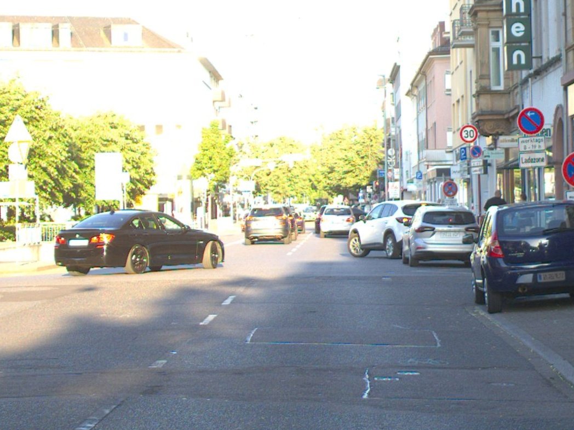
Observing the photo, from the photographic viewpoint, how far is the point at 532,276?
25.7 m

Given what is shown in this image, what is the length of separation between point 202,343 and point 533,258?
22.9 feet

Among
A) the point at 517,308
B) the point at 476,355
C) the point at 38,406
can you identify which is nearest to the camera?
the point at 38,406

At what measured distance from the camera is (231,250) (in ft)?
148

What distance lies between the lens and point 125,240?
41.9 meters

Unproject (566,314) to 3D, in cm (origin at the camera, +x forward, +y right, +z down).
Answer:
(2506, 374, 132)

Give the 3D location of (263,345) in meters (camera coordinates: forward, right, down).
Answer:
(20.20, -0.25, 1.40)

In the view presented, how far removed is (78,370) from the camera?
58.1 feet

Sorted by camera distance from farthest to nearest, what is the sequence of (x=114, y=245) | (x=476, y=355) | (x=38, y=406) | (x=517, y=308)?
1. (x=114, y=245)
2. (x=517, y=308)
3. (x=476, y=355)
4. (x=38, y=406)

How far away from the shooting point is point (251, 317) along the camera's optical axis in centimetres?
2526

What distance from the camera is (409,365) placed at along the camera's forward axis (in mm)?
18144

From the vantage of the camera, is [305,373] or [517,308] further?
[517,308]

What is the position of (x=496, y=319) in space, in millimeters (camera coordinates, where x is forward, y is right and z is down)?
(25565, 2863, 1418)

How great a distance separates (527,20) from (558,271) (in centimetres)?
3004

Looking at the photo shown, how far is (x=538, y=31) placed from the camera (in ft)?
180

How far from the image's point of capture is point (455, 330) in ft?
76.2

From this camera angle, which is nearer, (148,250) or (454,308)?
(454,308)

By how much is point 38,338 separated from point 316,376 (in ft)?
19.9

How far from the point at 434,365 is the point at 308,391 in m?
3.06

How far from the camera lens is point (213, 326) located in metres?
23.2

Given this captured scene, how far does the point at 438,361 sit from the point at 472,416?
4585 mm

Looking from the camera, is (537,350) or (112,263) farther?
(112,263)

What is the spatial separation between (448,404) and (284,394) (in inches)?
58.4
